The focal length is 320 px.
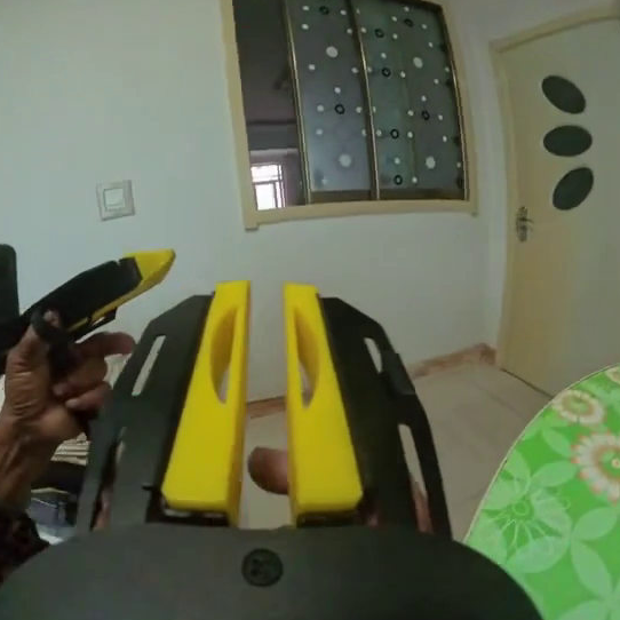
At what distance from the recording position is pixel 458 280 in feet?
6.824

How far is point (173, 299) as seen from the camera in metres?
1.540

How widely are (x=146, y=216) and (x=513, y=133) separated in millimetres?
2323

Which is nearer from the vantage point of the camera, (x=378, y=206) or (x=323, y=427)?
(x=323, y=427)

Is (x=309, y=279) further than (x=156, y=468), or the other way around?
(x=309, y=279)

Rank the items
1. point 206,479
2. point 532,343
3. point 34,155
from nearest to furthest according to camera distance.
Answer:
point 206,479, point 34,155, point 532,343

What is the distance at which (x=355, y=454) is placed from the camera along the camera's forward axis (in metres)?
0.068

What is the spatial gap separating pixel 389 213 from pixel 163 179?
1.280 meters

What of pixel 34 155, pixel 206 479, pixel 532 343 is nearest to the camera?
pixel 206 479

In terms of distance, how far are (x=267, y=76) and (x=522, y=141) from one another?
1.632m

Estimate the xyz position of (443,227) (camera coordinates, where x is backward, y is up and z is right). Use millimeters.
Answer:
(-1954, 537, 871)

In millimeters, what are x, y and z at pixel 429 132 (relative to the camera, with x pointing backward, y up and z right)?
(-1825, 1141, 794)

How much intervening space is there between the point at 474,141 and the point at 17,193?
280.4 centimetres

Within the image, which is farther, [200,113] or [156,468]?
[200,113]

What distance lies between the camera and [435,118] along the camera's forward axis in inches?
71.39

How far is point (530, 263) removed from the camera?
1854 mm

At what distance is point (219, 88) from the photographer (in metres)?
1.385

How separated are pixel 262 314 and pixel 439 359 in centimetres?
132.2

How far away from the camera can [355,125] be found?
1689mm

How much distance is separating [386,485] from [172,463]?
0.156ft

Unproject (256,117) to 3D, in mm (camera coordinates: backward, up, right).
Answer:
(-1512, 1031, -257)

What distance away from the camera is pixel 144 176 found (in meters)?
1.386

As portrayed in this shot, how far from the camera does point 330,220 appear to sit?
174.4cm
